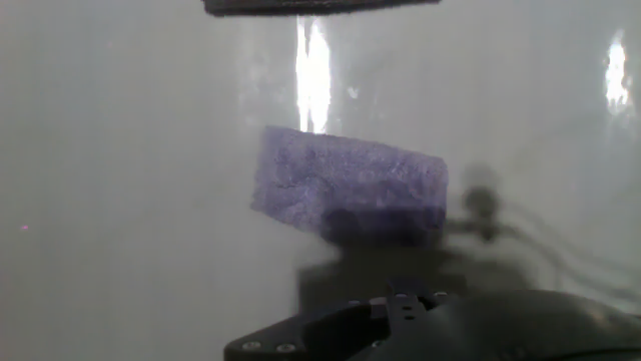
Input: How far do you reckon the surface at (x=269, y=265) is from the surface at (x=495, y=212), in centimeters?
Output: Looks like 20.4 centimeters.
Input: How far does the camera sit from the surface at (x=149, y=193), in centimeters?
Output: The surface at (x=149, y=193) sits about 40.2 centimeters away.
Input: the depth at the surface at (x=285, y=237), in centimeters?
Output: 40.1 centimeters or so.
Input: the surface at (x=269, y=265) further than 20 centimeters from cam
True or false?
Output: True.
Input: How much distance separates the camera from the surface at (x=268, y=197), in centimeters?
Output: Depth: 40.1 centimeters.
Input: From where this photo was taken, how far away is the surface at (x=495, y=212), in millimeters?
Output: 400 millimeters.
